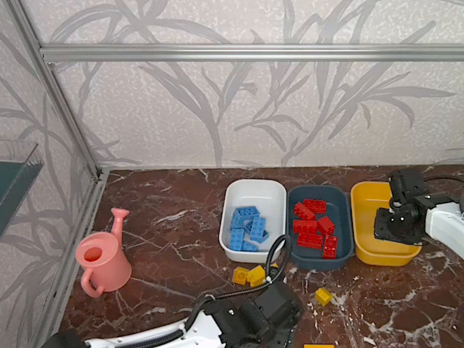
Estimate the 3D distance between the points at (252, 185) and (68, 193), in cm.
52.7
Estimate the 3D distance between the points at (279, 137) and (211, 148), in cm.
20.8
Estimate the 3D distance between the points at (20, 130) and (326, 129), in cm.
78.1
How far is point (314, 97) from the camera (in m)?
1.09
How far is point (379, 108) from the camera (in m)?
1.12
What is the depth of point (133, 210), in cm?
114.0
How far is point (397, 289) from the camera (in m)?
0.97
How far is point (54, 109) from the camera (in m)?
1.05
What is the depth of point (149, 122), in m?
1.15
